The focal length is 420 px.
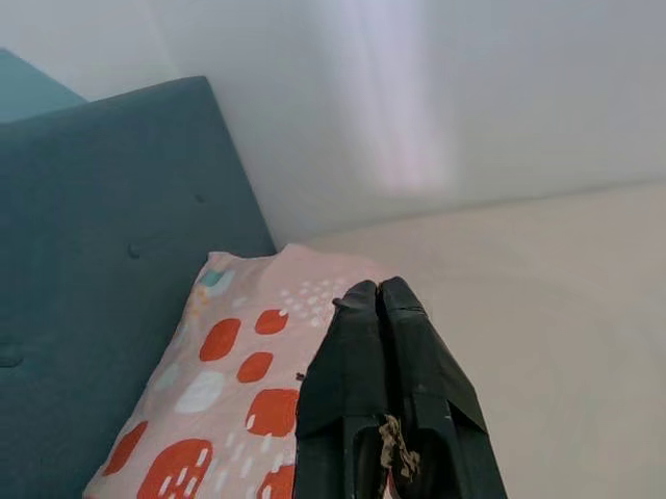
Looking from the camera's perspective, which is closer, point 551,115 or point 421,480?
point 421,480

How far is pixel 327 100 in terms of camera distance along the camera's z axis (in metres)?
0.894

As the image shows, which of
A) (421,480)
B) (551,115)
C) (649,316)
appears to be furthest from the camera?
(551,115)

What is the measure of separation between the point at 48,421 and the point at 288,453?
260mm

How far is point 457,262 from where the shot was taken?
788 millimetres

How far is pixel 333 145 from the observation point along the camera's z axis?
3.079 feet

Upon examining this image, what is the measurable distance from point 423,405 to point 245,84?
3.068 ft

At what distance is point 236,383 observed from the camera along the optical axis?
0.469m

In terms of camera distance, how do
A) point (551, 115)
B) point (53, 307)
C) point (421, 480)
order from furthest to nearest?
point (551, 115)
point (53, 307)
point (421, 480)

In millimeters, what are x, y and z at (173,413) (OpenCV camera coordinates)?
(-170, 181, 453)

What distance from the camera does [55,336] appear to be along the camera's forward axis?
1.518ft

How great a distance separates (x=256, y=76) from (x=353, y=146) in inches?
9.90

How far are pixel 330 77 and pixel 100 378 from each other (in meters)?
0.683

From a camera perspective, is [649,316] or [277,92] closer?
[649,316]

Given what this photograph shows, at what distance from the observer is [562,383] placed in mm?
526

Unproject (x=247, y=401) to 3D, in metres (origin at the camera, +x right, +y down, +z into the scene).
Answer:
(-0.088, 0.164, 0.442)

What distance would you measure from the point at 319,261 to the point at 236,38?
0.511 m

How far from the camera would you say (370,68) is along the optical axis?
85.3 centimetres

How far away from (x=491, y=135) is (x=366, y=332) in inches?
35.37

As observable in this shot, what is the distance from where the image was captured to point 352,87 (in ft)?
2.874

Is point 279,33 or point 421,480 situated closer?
point 421,480

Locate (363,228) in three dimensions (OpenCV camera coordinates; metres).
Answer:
(0.076, -0.040, 1.007)

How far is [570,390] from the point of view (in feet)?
1.689
